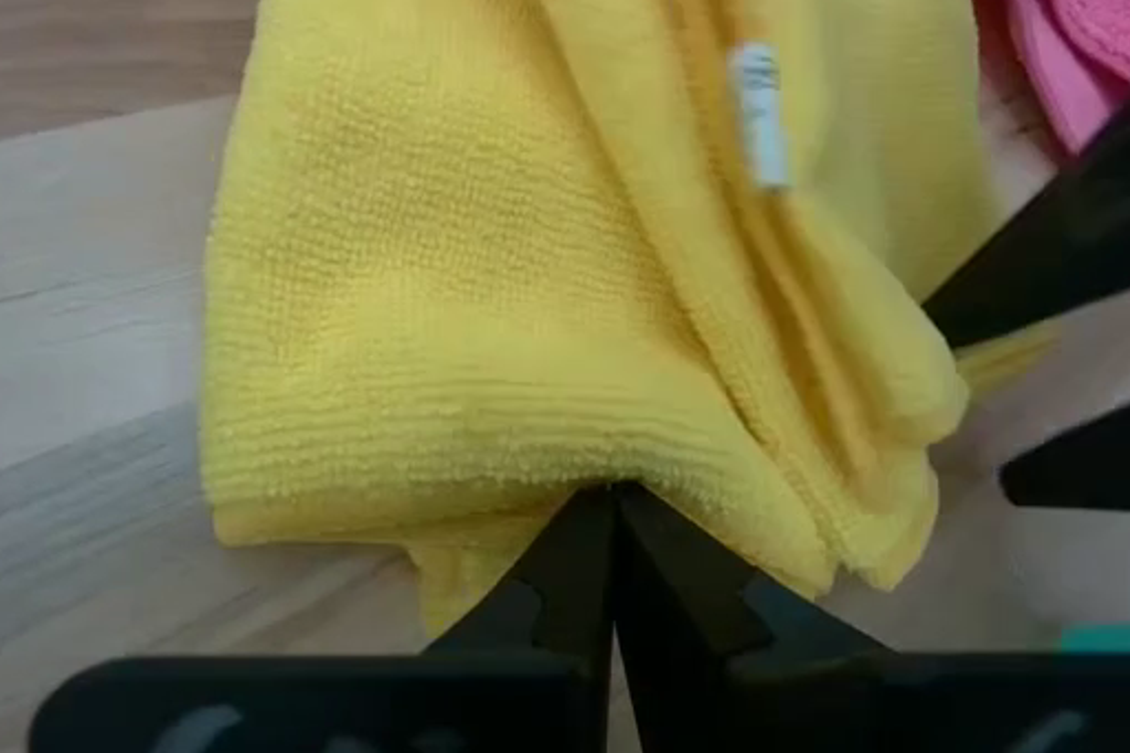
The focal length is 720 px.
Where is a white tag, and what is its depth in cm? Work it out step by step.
Position in the image: (755, 58)
Edges: (752, 42), (765, 185)
Size in the image = √((765 − 752)² + (185 − 42)²) = 144 px
Actual size ≈ 2.3 cm
Distance from the camera = focal length × actual size ÷ size in the image = 720 × 2.3 ÷ 144 = 11.5 cm
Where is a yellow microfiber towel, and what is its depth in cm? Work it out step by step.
Position in the image: (528, 312)
Edges: (208, 306), (917, 306)
Size in the image = 917 − 208 = 709 px
Actual size ≈ 10.5 cm
Distance from the camera = focal length × actual size ÷ size in the image = 720 × 10.5 ÷ 709 = 10.7 cm
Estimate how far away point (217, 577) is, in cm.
9.9
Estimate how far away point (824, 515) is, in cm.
11.3
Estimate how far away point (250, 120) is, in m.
0.097
